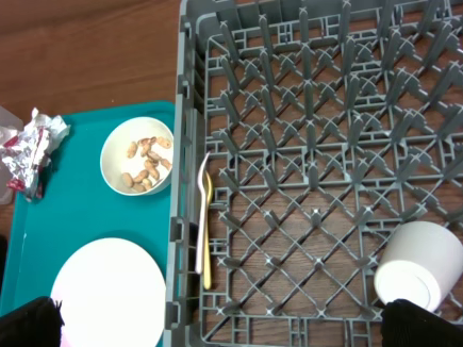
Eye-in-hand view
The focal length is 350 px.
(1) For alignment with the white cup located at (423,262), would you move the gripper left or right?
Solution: Right, that's it.
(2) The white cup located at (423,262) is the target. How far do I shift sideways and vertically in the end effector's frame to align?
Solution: It's 7.1 in right and 4.6 in down in the gripper's frame.
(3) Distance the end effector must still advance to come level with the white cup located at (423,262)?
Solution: Approximately 7.2 in.
